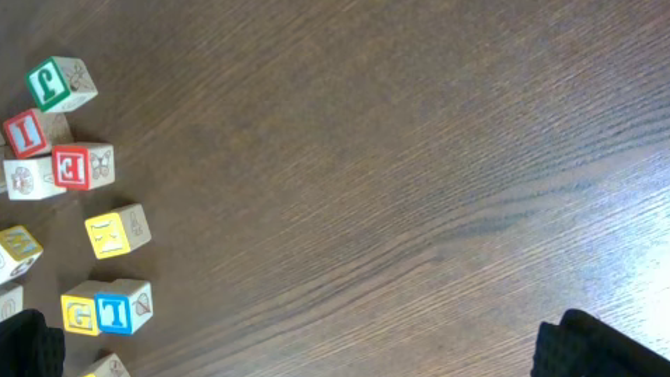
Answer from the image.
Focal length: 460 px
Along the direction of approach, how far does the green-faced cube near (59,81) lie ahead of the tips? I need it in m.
approximately 0.240 m
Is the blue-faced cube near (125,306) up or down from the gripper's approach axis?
down
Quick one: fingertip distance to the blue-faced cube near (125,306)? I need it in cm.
approximately 27.0 cm
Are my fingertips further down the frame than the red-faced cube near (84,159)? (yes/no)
yes
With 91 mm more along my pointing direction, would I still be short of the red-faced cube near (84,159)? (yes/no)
yes
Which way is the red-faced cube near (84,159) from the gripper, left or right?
left
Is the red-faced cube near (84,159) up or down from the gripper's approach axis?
down
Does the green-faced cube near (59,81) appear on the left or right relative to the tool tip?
left
